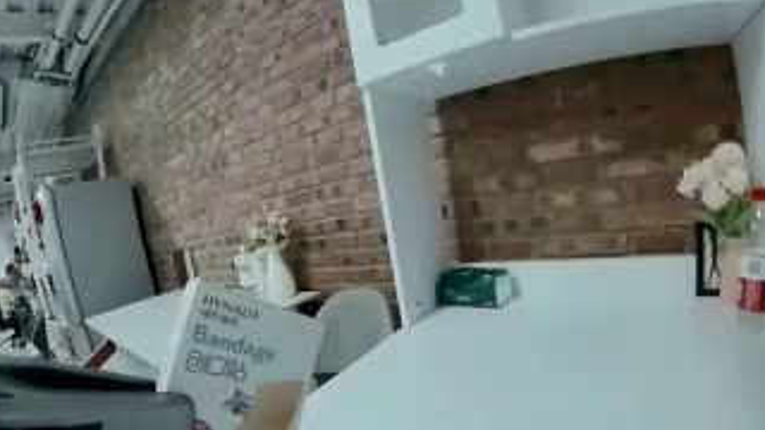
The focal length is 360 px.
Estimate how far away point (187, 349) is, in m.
0.172
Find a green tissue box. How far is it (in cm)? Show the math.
Location: (469, 285)
Edges: (438, 287), (515, 287)
Span in pixels = 515 − 438 = 77 px
Real span ≈ 18.3 cm
Distance = focal length × real span / span in pixels = 360 × 18.3 / 77 = 85.6 cm
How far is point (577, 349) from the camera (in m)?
0.546
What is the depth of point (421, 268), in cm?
83.8
